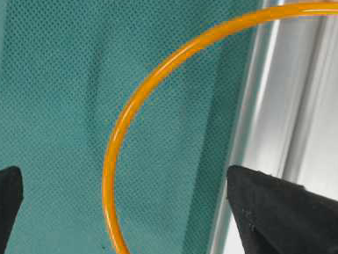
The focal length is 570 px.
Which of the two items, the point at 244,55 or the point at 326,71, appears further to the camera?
the point at 244,55

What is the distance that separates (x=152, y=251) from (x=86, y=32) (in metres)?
0.093

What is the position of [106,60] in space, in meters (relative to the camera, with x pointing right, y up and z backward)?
(-0.023, 0.025, -0.215)

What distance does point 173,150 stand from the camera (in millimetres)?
224

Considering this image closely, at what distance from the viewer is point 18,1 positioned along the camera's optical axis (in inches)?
8.24

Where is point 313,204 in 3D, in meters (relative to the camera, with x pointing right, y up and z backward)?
(0.028, -0.015, -0.113)

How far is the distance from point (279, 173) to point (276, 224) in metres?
0.081

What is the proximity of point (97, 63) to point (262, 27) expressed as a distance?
61 mm

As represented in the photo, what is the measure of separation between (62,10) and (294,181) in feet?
0.339

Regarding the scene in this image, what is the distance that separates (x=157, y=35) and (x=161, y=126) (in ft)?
0.113

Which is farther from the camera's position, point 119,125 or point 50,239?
point 50,239

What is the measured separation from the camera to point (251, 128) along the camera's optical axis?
0.634 ft

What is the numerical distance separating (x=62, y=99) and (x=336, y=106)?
0.327ft

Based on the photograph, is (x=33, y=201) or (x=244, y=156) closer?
(x=244, y=156)

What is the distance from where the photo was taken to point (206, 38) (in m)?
0.188

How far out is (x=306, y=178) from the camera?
197 millimetres

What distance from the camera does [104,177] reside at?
0.639ft

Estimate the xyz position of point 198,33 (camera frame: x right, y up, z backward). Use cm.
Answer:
(1.1, 3.4, -21.3)

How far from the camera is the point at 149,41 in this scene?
0.701ft

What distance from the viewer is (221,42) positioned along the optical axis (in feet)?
0.706

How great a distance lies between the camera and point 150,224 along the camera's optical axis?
23.2cm
